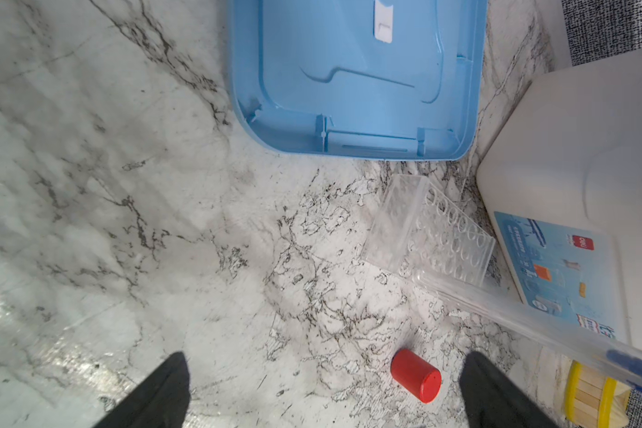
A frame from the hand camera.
[request] Which image half, left or right, should the arm drop a lid in so it shares a side with the part of the white bin at <587, 150>?
[reply] right
[request] Would shifting the gripper slightly rightward, as seen by the camera, bring it nearer to the red vial?
[reply] yes
